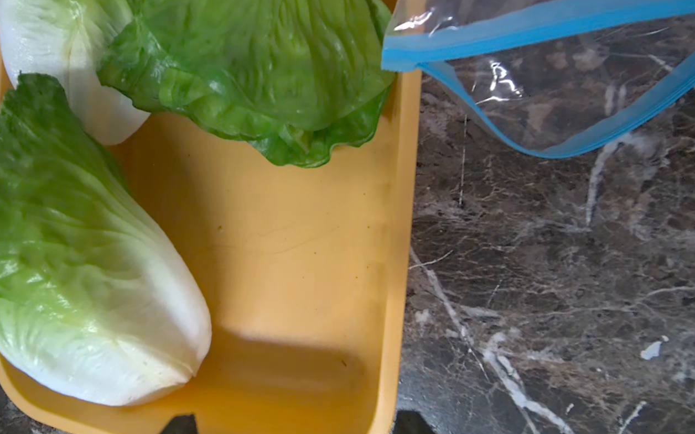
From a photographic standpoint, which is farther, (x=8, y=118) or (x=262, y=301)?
(x=262, y=301)

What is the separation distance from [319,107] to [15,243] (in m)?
0.139

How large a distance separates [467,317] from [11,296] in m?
0.234

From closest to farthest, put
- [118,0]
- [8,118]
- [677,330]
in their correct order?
[8,118], [118,0], [677,330]

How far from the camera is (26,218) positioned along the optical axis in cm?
13.9

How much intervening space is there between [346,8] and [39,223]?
16.4cm

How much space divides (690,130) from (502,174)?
8.8 cm

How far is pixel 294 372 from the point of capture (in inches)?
9.33

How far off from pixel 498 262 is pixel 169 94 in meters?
0.197

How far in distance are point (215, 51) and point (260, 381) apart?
0.614ft

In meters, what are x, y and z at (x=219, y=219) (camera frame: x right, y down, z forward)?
(-0.090, 0.001, 0.249)

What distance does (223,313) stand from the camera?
24.8 centimetres

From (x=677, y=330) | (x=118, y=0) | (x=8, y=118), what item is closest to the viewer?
(x=8, y=118)

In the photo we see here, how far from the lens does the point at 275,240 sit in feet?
0.797

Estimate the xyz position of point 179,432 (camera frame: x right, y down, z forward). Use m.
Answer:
(-0.038, 0.046, 0.079)

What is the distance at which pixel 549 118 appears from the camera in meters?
0.226

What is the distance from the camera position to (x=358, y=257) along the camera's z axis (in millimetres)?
235

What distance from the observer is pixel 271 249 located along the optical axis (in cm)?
24.3

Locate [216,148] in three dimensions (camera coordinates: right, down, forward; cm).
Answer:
(-9.3, -4.5, 25.0)

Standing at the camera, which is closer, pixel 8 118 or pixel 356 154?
pixel 8 118

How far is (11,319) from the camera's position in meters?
0.153

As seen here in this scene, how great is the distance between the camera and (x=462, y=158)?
232 millimetres
